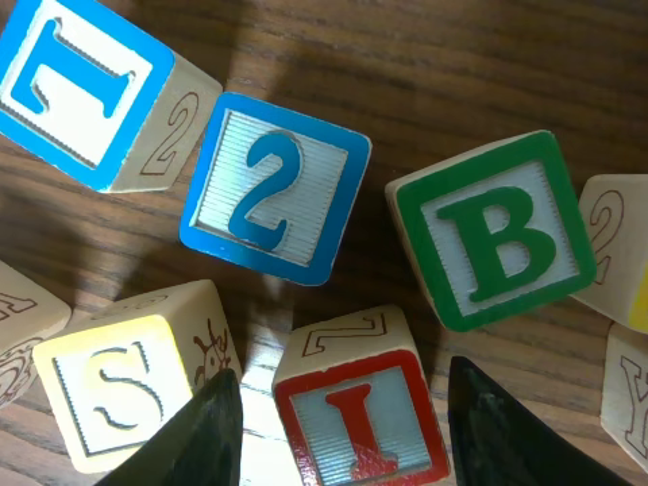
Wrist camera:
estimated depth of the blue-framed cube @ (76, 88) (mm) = 81
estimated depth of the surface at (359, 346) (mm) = 91
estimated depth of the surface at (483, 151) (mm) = 80
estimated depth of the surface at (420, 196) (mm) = 79
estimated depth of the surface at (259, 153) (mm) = 80
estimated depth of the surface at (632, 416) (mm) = 100
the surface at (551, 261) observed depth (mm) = 79
